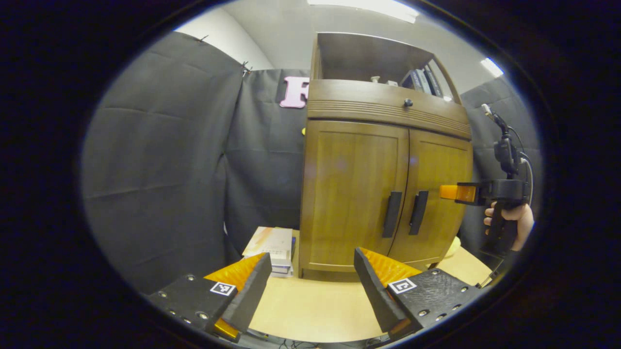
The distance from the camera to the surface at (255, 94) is 120 cm.
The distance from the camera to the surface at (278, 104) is 120 cm.
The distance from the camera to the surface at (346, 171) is 37 cm.
